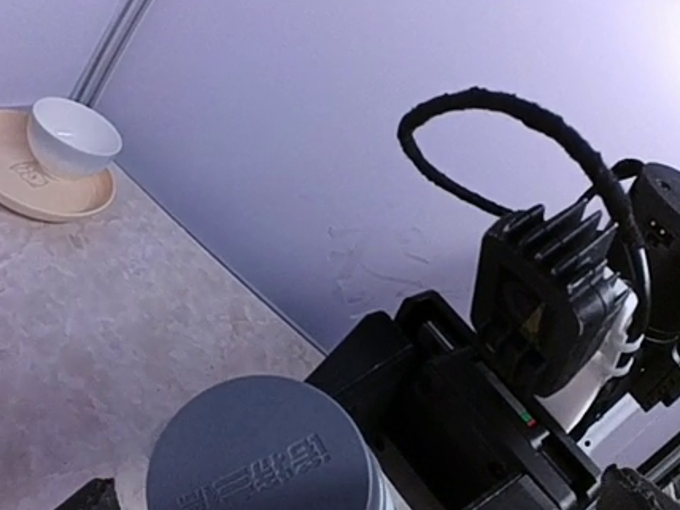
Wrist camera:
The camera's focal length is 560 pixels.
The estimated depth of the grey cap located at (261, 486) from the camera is 11 centimeters.
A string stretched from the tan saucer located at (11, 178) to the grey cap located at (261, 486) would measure 58 centimeters.
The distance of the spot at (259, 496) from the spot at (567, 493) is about 10 centimeters.
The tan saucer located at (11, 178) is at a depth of 55 centimeters.
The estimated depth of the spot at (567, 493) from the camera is 15 centimeters.
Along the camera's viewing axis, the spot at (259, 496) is 11 centimeters out.
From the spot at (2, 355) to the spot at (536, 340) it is 42 centimeters.
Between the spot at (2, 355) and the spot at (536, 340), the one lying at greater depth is the spot at (2, 355).
